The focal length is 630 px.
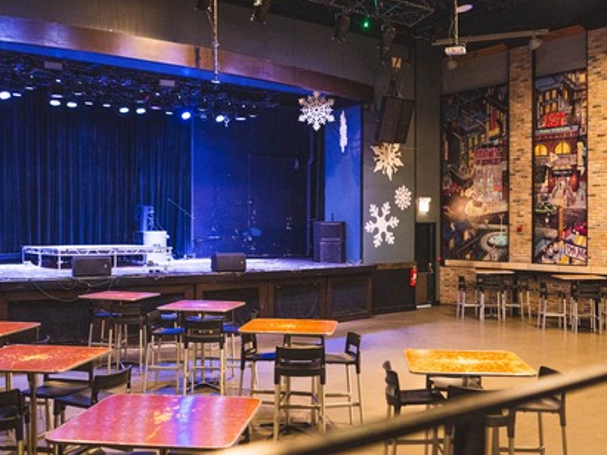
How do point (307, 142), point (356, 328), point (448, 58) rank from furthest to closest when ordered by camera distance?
point (307, 142) > point (448, 58) > point (356, 328)

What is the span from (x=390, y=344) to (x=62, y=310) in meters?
4.42

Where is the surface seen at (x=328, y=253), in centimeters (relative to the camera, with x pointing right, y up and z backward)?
(45, -46, -1128)

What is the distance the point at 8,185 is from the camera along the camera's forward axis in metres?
11.9

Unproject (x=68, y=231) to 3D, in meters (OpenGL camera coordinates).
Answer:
(-4.75, -0.07, -12.64)

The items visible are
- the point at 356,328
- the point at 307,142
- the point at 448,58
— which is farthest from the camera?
the point at 307,142

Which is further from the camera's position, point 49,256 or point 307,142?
point 307,142

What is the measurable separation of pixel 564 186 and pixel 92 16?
8243 millimetres

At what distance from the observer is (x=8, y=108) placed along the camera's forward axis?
11.9 meters

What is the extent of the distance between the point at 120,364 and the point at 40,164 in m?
6.94

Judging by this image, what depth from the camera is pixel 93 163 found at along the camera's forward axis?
1301 cm

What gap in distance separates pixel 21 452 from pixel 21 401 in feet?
0.90

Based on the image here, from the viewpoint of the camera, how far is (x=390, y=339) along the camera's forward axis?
9.19 meters

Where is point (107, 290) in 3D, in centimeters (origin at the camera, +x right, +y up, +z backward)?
(-265, -85, -843)

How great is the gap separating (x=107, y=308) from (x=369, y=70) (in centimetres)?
690

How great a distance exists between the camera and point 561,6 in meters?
11.0

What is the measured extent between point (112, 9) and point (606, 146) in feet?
26.7

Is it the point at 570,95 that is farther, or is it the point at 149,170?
the point at 149,170

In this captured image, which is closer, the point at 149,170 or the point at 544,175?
the point at 544,175

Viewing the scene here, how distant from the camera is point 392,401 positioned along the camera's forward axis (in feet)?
12.9

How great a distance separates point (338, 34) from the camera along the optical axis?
10.0 meters

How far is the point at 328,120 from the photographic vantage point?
1114cm

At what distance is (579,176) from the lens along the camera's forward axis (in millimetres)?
10931
